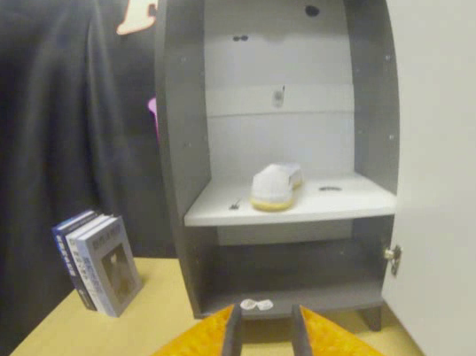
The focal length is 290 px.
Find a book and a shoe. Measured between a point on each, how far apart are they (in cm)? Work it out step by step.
Book: at (110, 273), depth ≈ 59.2 cm
Shoe: at (279, 180), depth ≈ 42.1 cm
Difference across the image ≈ 46.9 cm
Depth difference = 59.2 − 42.1 = 17.1 cm
Distance = √(difference across the image² + depth difference²) = √(46.9² + 17.1²) = 49.9 cm
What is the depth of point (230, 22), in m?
0.578
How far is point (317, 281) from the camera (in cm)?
56.3
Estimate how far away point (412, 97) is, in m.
0.350
